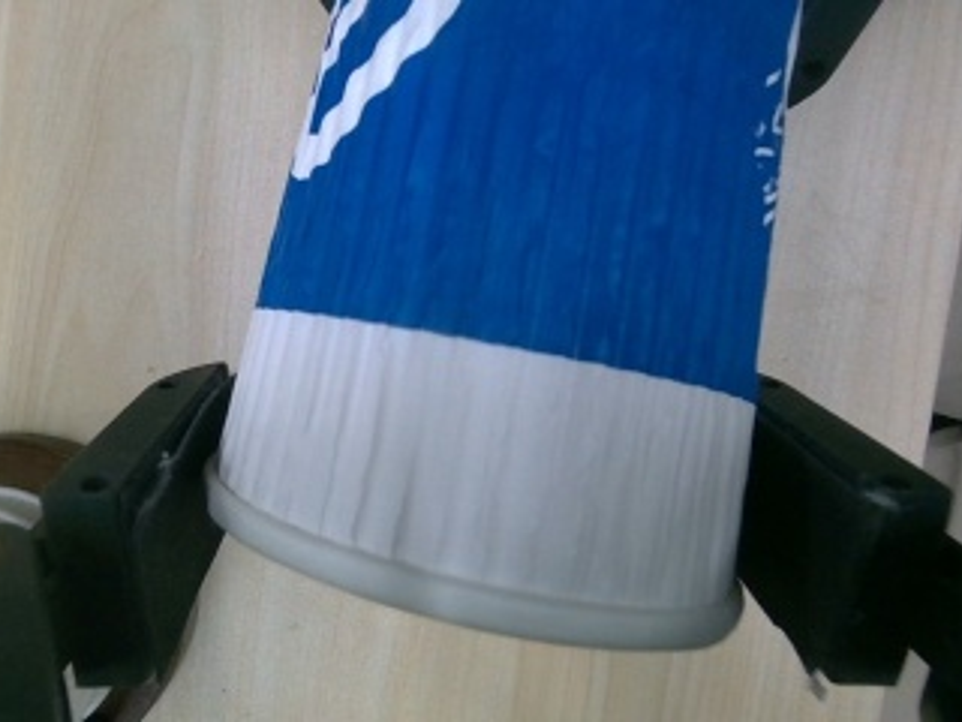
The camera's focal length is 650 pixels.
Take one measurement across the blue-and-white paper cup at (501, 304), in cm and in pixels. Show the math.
True span ≈ 5.0 cm
Edge pixels: (262, 282), (756, 329)
Span in pixels = √((756 - 262)² + (329 - 282)²) = 496 px
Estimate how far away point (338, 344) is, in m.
0.06
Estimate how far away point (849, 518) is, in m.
0.07
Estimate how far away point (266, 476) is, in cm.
6.7
